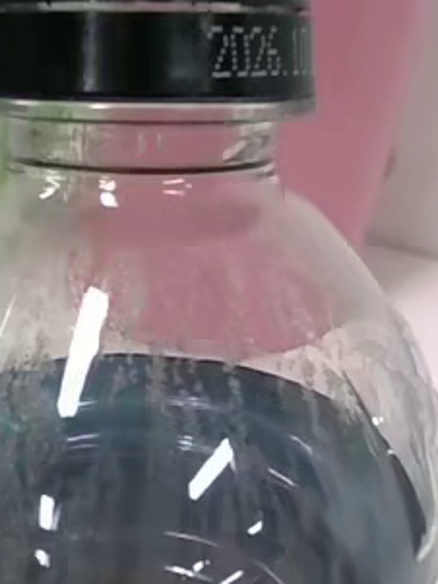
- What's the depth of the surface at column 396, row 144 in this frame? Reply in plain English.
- About 0.451 metres.
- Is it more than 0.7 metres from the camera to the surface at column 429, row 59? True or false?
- false
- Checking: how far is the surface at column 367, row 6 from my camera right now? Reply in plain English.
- 0.298 metres from the camera.
